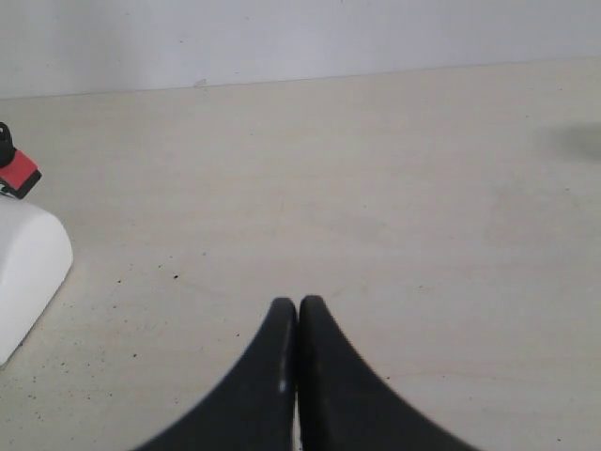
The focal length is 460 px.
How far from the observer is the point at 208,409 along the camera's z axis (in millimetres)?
70

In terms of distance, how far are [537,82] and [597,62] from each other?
0.333 ft

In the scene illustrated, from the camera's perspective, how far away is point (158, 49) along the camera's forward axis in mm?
649

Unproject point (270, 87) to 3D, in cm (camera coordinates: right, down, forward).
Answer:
(-4.0, -16.8, 65.9)

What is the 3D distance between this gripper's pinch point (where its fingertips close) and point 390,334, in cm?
20.7

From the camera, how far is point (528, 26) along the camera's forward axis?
1.925ft

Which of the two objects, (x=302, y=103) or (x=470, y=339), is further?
(x=302, y=103)

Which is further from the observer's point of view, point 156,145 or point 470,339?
point 156,145

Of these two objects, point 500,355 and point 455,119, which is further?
point 455,119

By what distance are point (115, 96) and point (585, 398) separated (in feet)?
2.20

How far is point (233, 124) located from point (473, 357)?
15.76 inches

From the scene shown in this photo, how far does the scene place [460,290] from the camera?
1.096 feet

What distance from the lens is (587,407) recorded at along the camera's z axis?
0.26 m

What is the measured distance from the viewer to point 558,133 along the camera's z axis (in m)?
0.48

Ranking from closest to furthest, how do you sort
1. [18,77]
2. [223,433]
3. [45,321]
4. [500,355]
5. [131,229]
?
[223,433]
[500,355]
[45,321]
[131,229]
[18,77]

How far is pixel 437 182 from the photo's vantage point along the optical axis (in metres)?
0.44

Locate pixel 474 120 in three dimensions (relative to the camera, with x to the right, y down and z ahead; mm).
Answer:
(198, -96, 525)

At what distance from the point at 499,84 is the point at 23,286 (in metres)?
0.56

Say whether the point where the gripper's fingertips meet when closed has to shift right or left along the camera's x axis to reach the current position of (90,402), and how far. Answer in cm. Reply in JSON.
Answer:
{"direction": "left", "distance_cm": 13.2}

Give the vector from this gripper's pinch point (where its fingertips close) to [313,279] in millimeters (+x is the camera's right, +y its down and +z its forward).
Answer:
(11, 25, 237)

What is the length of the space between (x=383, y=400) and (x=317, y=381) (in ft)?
0.04

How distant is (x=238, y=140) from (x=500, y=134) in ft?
0.95

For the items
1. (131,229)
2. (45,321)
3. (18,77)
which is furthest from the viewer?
(18,77)

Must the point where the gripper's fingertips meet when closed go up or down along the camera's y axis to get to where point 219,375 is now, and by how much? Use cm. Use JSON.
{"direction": "down", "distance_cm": 7.8}

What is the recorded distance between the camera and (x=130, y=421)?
0.928ft

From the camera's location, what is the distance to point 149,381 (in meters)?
0.30

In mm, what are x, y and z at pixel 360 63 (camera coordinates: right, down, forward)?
(83, -195, 634)
